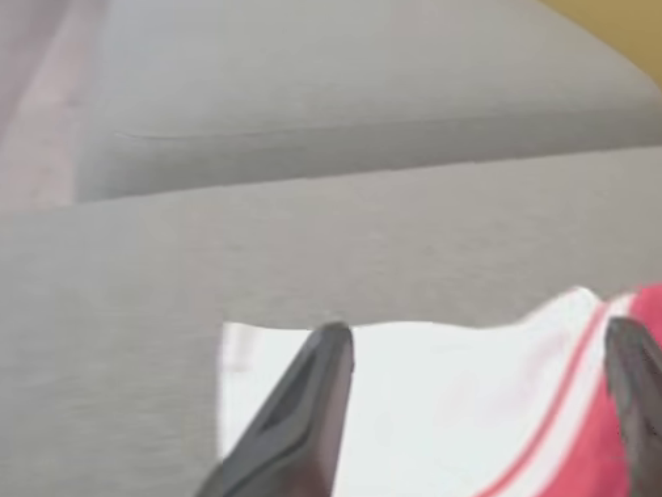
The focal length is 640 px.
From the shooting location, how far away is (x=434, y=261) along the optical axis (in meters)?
0.290

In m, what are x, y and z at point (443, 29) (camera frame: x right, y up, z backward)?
(0.114, 0.222, -0.650)

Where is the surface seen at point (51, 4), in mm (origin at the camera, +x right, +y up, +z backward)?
(-792, 706, -2096)

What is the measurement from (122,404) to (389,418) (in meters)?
0.091

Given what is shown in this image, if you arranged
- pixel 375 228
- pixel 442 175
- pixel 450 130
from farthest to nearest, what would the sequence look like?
pixel 450 130 → pixel 442 175 → pixel 375 228

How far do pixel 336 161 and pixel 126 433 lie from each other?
35.2cm

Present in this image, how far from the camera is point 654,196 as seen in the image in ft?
1.098

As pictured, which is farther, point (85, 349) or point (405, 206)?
point (405, 206)

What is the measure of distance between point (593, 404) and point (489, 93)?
17.44 inches

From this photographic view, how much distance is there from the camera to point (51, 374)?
248mm

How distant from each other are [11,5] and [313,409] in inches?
90.69

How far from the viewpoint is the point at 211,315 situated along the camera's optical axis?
0.885 ft

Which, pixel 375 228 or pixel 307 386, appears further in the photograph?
pixel 375 228

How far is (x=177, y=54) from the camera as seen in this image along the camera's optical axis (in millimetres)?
612

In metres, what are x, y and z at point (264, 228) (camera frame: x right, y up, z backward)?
(-0.031, 0.009, -0.329)

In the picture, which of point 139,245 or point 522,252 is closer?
point 522,252

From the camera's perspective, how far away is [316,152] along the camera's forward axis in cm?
53.6

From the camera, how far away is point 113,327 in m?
0.268

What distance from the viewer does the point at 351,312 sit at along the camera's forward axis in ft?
0.860

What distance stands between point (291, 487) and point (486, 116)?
1.704ft

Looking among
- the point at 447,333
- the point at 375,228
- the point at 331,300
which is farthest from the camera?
the point at 375,228

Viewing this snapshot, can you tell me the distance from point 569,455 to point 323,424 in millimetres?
106

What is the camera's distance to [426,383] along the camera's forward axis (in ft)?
0.701
